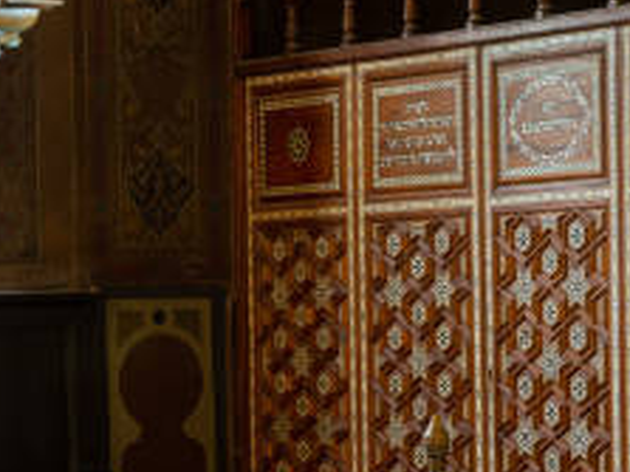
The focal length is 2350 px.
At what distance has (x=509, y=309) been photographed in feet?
28.6

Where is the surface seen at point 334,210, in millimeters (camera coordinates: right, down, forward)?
(80, -102, 9460)

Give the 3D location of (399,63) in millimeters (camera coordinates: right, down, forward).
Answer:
(328, -669, 9129)

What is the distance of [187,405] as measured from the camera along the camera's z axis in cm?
975

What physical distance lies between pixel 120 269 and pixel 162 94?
0.75 meters

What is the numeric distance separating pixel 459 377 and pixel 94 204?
1.74 meters

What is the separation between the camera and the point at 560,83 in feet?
27.9

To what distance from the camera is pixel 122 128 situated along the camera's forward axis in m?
9.69

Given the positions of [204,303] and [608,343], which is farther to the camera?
[204,303]

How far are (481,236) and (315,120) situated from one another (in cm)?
108

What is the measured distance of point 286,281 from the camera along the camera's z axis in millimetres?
9683

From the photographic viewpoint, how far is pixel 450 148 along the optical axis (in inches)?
352

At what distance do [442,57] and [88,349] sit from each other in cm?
187

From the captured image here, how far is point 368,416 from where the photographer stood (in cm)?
926

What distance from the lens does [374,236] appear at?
365 inches

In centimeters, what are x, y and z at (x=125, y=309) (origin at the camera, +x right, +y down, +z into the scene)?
(-76, 30, 962)

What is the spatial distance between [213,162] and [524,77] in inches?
69.1

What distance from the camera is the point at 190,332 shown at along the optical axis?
979 centimetres

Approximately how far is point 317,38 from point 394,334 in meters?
1.59
